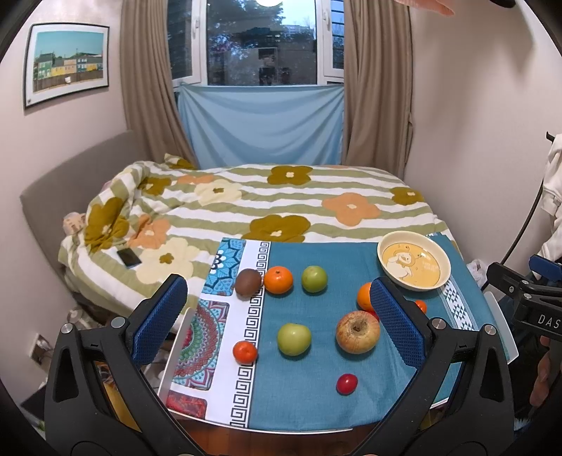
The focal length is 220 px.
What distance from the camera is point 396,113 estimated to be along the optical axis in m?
1.329

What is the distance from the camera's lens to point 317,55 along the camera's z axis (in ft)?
4.234

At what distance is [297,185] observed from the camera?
1.216 metres

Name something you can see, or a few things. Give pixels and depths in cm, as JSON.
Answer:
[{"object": "large apple", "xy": [358, 332], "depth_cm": 27.7}, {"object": "phone", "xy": [129, 257], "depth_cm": 72.3}, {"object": "kiwi", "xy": [247, 281], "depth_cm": 39.4}, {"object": "small mandarin", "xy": [244, 351], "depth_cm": 27.6}, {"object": "empty yellow bowl", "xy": [414, 260], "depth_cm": 45.2}]

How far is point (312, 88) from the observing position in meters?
1.418

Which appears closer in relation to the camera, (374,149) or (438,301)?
(438,301)

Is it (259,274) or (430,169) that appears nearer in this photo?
(259,274)

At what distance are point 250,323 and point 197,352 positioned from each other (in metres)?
0.110

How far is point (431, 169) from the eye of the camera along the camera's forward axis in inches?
44.94

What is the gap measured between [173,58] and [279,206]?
1.472 metres

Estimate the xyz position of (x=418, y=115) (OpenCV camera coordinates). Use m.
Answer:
(0.981, -0.705, 1.187)

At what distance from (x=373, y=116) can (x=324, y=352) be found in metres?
1.526

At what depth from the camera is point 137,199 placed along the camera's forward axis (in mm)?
953

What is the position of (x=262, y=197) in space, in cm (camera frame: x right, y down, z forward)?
(-9.4, -8.8, 112.8)

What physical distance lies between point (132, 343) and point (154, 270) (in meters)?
0.754

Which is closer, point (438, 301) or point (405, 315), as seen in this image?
point (405, 315)

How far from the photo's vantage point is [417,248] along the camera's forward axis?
1.595 feet

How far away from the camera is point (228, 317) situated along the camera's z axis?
35.7cm
